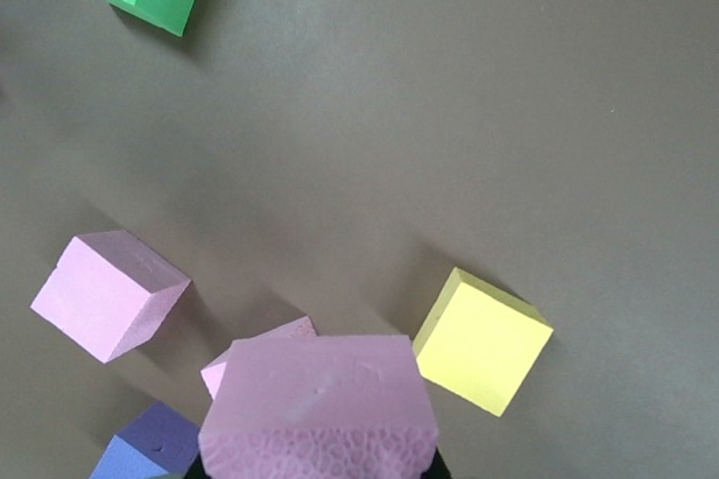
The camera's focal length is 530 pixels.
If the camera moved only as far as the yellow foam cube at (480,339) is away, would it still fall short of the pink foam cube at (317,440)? no
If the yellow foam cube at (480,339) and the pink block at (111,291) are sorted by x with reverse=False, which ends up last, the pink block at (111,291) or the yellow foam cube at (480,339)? the yellow foam cube
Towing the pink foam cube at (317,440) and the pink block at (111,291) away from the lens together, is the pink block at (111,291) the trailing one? no
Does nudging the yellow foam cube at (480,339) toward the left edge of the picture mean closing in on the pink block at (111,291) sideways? yes
